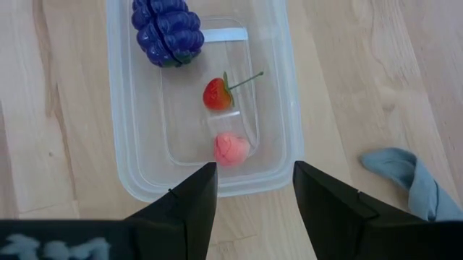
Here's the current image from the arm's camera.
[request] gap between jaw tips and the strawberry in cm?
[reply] 9.5 cm
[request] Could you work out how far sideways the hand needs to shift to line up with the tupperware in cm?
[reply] left: 9.0 cm
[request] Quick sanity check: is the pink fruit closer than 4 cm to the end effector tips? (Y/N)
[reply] N
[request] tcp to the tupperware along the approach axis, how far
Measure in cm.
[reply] 7.3 cm
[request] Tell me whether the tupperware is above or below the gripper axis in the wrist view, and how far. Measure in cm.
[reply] down: 5.2 cm
